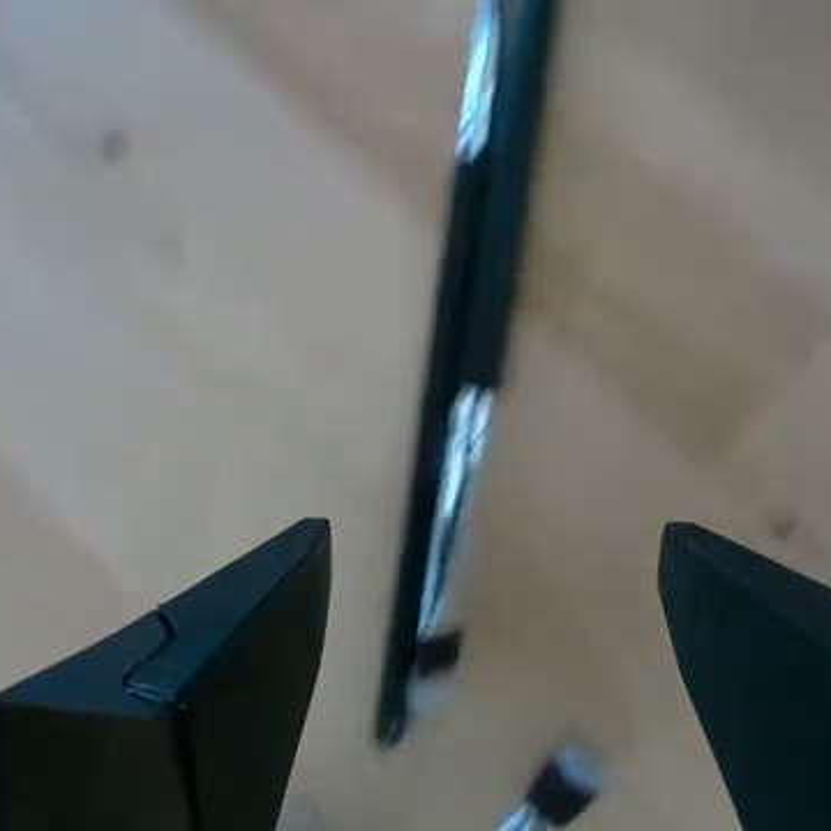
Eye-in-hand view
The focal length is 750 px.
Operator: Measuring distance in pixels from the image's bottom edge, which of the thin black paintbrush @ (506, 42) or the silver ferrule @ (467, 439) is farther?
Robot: The thin black paintbrush.
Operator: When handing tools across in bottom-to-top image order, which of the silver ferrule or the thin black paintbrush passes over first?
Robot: The silver ferrule.
